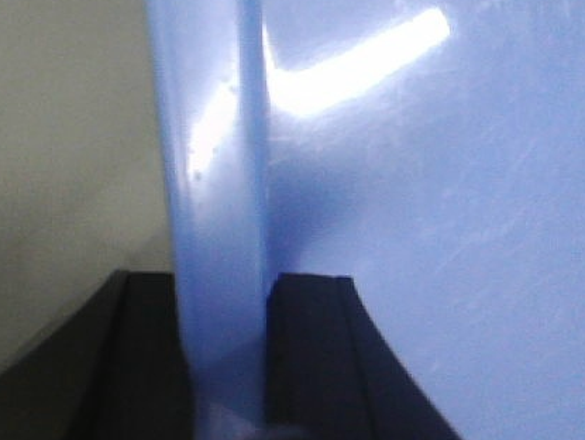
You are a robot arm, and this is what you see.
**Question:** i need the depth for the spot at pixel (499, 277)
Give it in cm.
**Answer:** Maybe 15.2 cm.

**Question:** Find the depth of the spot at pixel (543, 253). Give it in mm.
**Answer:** Estimated at 151 mm.

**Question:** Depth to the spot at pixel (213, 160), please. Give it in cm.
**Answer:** Estimated at 9.0 cm.

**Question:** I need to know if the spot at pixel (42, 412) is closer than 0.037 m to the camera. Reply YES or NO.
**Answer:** NO

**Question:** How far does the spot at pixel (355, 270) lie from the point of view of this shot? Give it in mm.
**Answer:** Somewhere near 146 mm.

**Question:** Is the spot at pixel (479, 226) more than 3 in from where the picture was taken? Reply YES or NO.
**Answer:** YES

